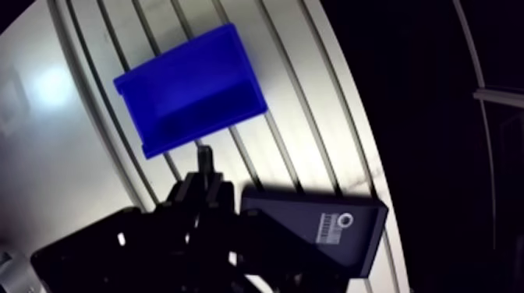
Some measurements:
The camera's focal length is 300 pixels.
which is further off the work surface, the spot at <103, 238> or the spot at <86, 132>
the spot at <103, 238>
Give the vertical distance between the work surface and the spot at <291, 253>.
29.6 centimetres
